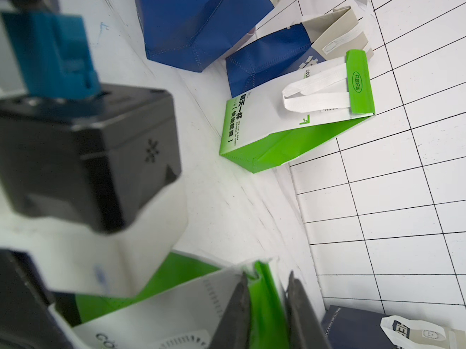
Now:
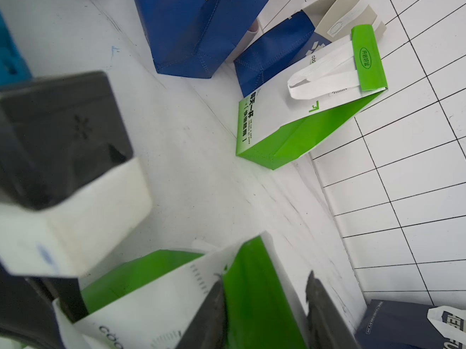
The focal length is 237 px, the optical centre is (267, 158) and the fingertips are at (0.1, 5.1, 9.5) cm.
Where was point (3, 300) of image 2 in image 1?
out of view
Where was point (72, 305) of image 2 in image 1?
[65, 310]
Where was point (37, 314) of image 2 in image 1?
[32, 321]
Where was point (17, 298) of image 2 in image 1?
[14, 303]
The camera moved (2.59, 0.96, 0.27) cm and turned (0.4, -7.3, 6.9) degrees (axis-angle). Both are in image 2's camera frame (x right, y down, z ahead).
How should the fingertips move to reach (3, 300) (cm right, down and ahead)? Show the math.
Same point in image 1: out of view, so can't triangulate
Estimated depth ~ 9.8 cm
Right of the camera ~ -11.0 cm
Down from the camera ~ 5.5 cm
From the fingertips = (right, down, depth) - fingertips = (-11.0, 5.5, 9.8) - (0.1, 5.1, 9.5) = (-11.1, 0.4, 0.3) cm
Between the fingers? no
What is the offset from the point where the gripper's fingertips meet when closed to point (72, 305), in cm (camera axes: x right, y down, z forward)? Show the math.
Same point in image 1: (65, 310)
Lens distortion: small
Corrected for the turn = (65, 310) rotated by (-0.4, 7.3, -6.9) degrees = (129, 319)
Parallax in x = 129 - 72 = 57 px
Pixels from centre = 129 - 267 = -138 px
Depth = (focal length * move right - pixels from centre * move ahead) / parallax = (237 * 2.59 - (-138) * 0.27) / 57 = (613.83 - (-37.26)) / 57 = 651.09 / 57 = 11.4 cm
Right of the camera ~ -9.4 cm
Down from the camera ~ 6.6 cm
From the fingertips = (right, down, depth) - fingertips = (-9.4, 6.6, 11.4) - (0.1, 5.1, 9.5) = (-9.5, 1.5, 1.9) cm
Between the fingers? no
